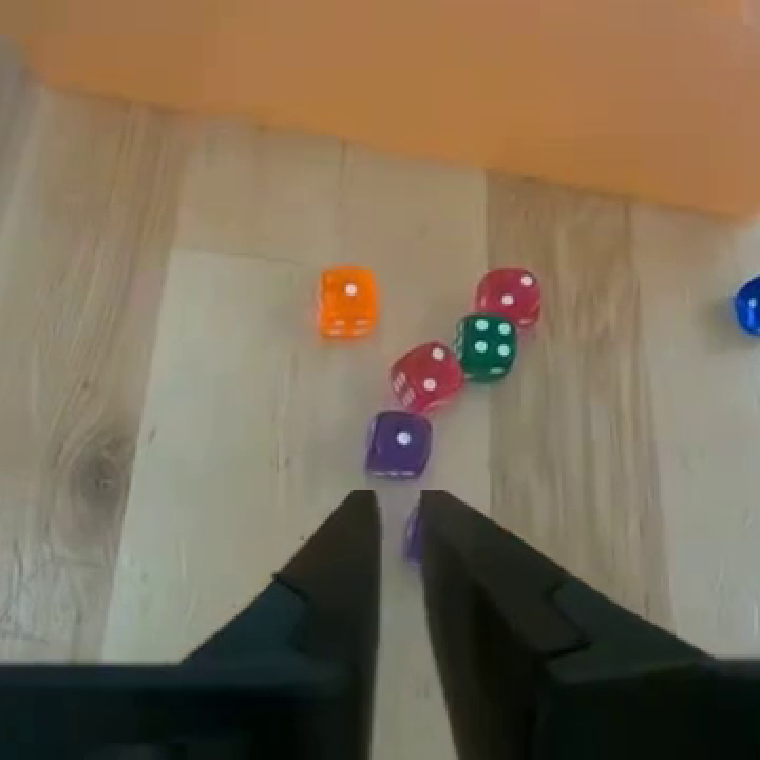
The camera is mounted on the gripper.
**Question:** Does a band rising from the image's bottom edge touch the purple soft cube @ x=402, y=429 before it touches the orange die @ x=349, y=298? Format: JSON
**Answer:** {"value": "yes"}

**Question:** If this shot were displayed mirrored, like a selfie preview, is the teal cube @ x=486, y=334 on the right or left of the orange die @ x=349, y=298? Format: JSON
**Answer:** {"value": "left"}

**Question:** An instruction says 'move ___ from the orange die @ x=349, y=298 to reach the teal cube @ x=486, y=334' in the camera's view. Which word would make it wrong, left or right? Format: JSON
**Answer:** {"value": "left"}

